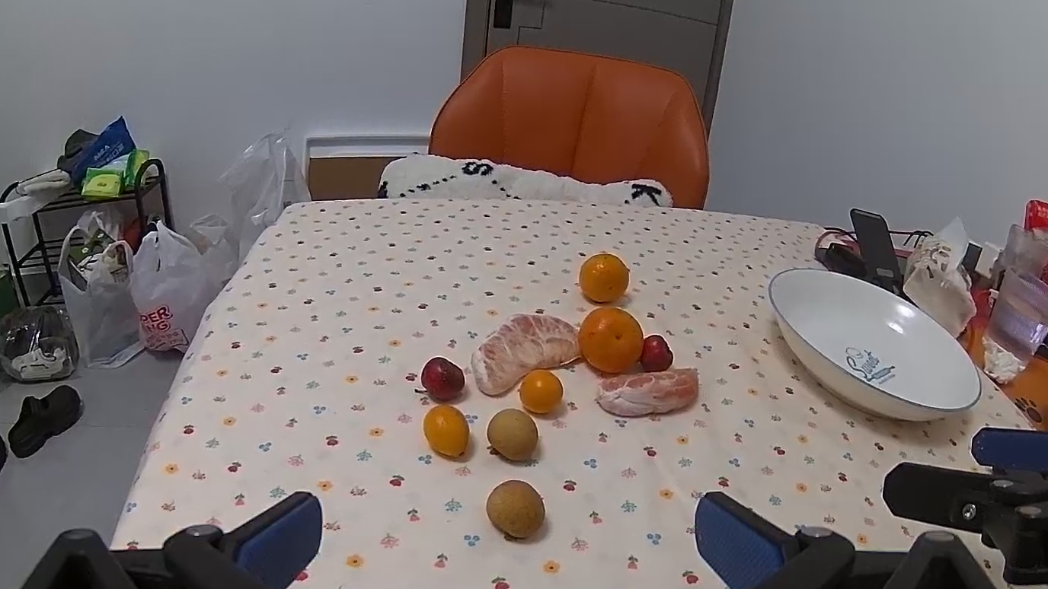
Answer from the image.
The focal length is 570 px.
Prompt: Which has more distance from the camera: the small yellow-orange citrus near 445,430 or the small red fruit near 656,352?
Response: small red fruit

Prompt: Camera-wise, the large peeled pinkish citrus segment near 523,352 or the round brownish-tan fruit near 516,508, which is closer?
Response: round brownish-tan fruit

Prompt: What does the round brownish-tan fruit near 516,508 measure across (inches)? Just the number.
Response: 1.1

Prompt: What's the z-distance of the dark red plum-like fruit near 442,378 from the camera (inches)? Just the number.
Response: 12.9

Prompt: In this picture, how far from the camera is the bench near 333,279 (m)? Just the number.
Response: 0.446

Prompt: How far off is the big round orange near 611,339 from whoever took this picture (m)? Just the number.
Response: 0.355

